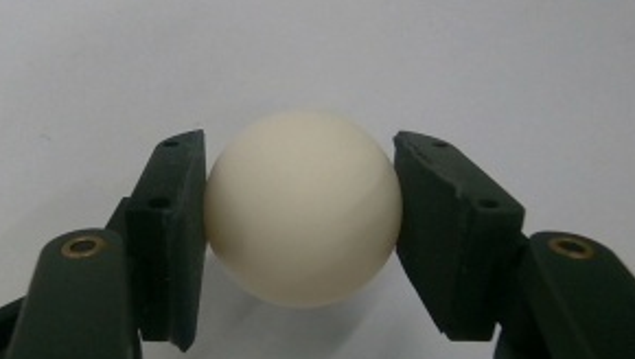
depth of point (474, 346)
It's roughly 126 mm from the lens.

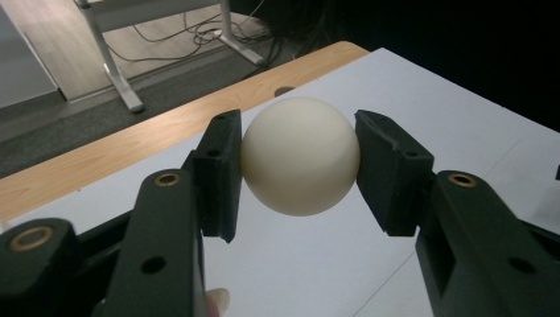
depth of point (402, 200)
It's roughly 84 mm from the lens.

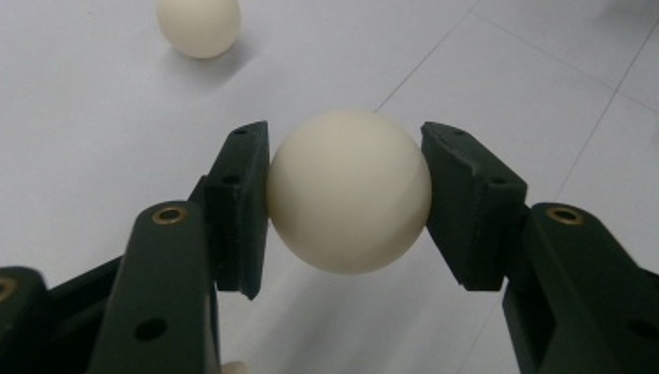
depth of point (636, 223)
It's roughly 176 mm from the lens.

